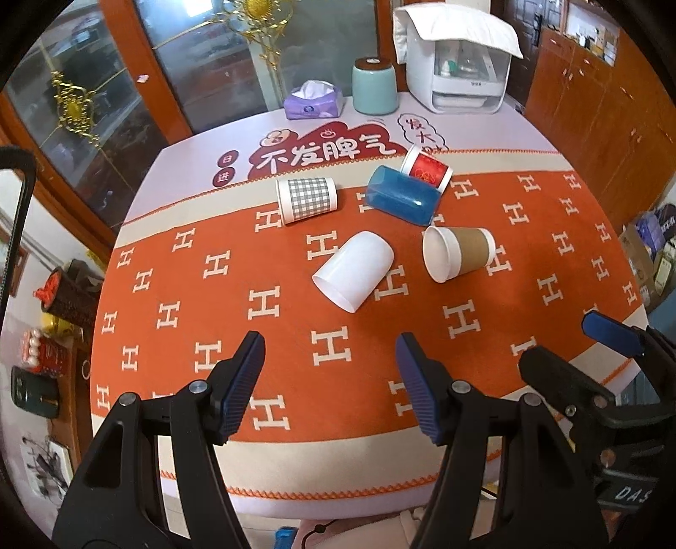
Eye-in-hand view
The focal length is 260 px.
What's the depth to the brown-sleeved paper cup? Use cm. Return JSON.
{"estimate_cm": 29.0}
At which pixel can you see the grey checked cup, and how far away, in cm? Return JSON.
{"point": [306, 199], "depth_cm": 37.5}
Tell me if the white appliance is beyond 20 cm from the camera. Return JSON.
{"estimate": true}
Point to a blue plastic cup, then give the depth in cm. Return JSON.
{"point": [402, 199], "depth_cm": 35.8}
